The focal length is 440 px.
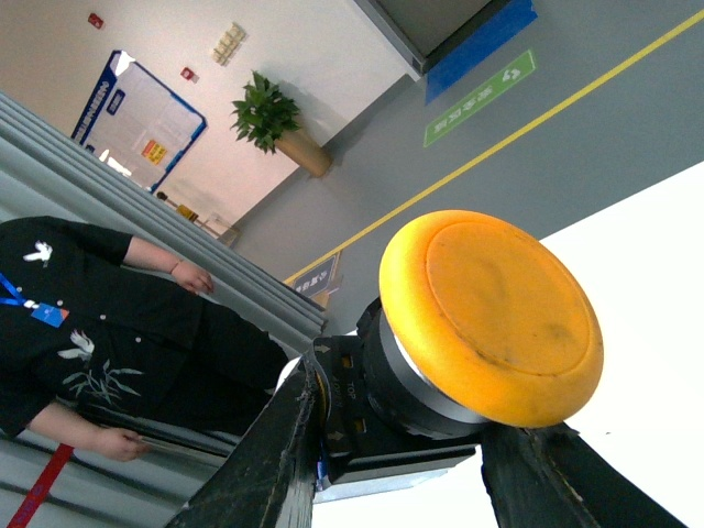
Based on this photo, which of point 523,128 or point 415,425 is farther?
point 523,128

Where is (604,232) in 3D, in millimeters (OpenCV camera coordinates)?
(267, -39, 461)

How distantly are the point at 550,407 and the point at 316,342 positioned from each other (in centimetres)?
4.7

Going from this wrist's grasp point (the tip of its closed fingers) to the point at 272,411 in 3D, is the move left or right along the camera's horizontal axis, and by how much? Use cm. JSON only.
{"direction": "left", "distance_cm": 2.2}

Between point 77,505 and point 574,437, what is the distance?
1.694 meters

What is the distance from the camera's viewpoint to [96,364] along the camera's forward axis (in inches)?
40.95

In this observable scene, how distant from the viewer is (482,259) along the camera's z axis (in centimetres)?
7.4

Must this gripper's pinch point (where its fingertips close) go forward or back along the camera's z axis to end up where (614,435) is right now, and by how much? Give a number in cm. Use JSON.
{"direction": "forward", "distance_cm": 24.4}

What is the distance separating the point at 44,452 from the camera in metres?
1.318

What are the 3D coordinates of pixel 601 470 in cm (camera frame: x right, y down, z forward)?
(3.8, 3.1, 6.6)

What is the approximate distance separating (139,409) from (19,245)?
488 millimetres

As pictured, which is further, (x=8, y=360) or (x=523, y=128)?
(x=523, y=128)

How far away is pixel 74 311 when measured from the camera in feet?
3.377

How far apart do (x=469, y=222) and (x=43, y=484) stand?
166.1 cm

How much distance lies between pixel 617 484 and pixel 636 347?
1.212 feet

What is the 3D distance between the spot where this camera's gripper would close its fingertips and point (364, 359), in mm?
16

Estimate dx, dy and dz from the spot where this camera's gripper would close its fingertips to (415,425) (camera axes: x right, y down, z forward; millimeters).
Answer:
(3, 6, -21)

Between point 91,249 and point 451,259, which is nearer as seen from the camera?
point 451,259

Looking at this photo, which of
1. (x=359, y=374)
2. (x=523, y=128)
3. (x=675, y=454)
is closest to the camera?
(x=359, y=374)

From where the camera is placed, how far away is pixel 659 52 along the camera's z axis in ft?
5.499

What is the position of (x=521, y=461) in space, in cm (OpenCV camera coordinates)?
(2.9, 3.3, 7.4)

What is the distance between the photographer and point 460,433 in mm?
81

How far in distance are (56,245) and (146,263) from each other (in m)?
0.245

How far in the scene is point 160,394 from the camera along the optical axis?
1.126 m

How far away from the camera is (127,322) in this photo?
42.86 inches

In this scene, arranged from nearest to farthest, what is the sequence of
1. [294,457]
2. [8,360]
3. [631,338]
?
[294,457], [631,338], [8,360]

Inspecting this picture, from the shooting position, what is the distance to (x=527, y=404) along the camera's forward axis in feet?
0.208
